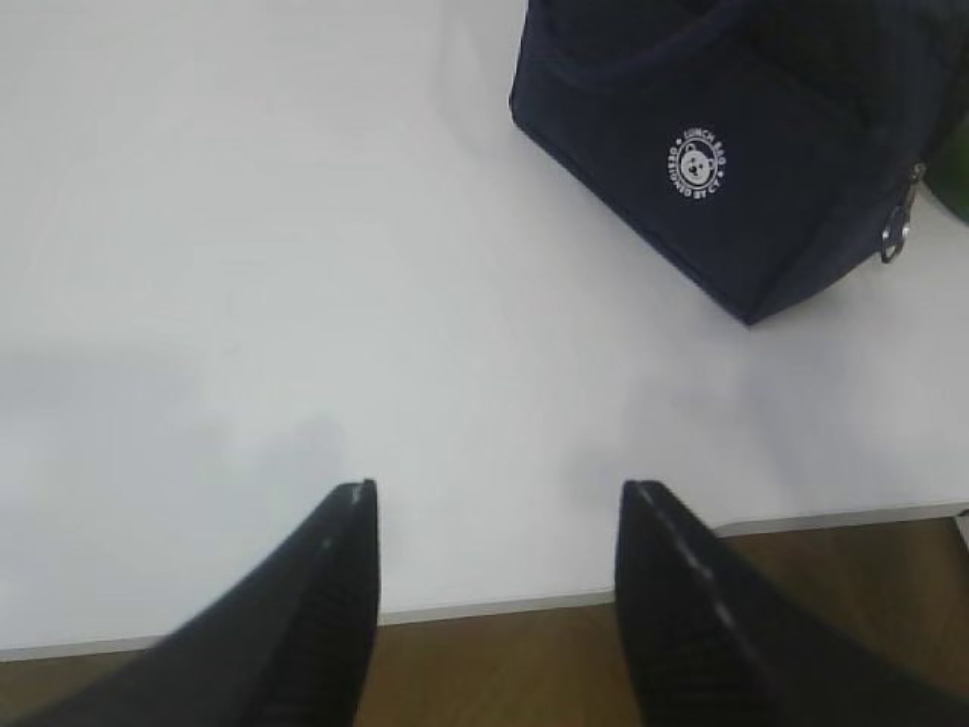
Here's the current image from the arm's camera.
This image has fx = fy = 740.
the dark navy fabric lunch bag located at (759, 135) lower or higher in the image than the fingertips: higher
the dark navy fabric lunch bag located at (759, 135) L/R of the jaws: right
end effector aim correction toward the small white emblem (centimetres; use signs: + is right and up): (9.0, 3.3)
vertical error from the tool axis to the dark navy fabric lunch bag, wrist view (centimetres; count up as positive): 4.5
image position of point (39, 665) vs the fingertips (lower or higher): lower
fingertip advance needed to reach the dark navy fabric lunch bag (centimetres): 21.6
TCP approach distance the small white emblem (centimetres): 24.2
